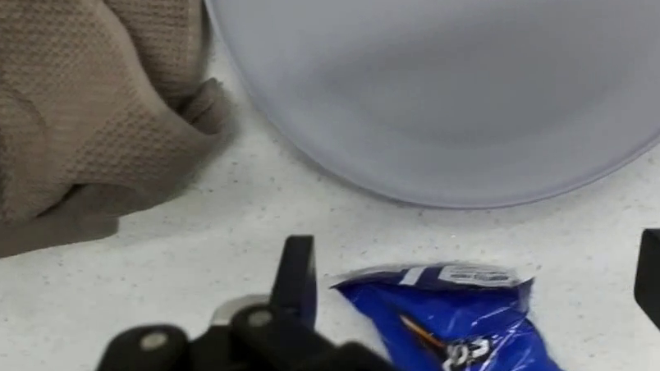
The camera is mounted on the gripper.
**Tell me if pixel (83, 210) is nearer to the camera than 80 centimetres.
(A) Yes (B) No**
A

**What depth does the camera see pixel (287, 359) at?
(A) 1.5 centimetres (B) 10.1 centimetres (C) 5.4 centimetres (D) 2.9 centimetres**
B

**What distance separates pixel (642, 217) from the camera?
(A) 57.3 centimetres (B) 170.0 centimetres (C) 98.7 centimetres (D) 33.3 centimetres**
D

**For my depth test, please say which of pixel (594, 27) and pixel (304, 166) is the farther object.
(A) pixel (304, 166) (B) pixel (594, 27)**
A

